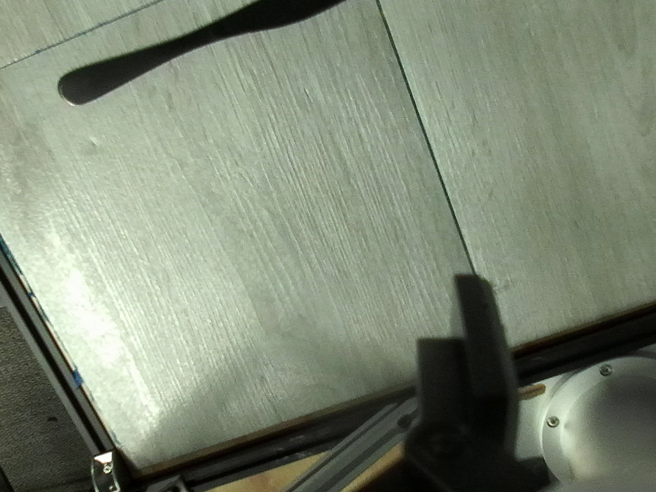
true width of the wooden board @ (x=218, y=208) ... 302 millimetres.
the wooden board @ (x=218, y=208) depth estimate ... 513 millimetres.
